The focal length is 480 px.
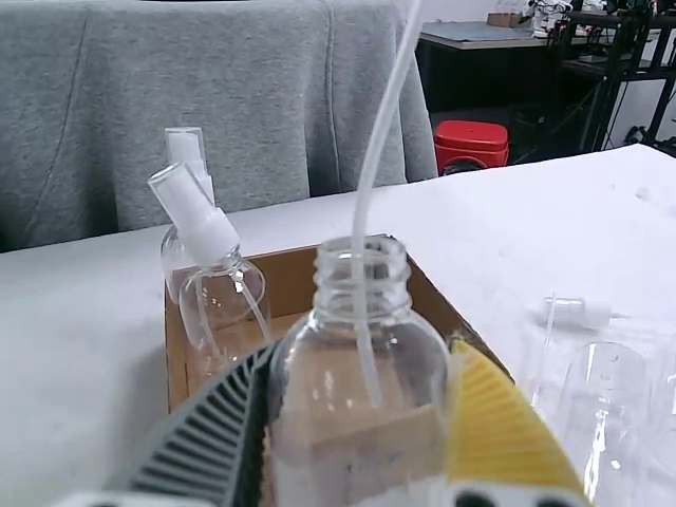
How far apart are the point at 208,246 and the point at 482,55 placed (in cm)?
223.3

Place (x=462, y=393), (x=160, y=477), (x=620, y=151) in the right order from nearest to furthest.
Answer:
(x=160, y=477) < (x=462, y=393) < (x=620, y=151)

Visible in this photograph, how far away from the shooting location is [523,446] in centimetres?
9.1

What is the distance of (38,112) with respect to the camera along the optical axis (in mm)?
419

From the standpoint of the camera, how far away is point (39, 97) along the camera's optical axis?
41.3 cm

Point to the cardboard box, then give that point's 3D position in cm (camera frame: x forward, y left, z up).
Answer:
[290, 259], at (33.4, 3.4, -0.4)

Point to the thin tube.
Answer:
(363,192)

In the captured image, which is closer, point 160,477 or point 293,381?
point 160,477

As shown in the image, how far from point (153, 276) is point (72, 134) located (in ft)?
0.51

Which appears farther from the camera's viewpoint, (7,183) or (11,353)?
(7,183)

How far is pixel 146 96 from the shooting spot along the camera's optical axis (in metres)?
0.42

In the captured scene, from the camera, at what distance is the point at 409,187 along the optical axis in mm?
568

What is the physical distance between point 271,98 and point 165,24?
0.11 m

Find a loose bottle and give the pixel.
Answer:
(607, 396)

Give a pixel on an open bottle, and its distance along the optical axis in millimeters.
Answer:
(359,350), 105 millimeters

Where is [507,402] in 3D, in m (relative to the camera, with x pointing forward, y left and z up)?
(0.100, -0.035, -0.031)

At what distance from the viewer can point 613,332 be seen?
1.139 feet

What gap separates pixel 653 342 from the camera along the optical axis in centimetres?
33.7

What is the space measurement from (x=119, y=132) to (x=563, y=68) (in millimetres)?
2124

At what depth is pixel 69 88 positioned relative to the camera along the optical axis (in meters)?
0.41

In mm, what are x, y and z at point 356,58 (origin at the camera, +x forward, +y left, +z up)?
(486, -17, 199)
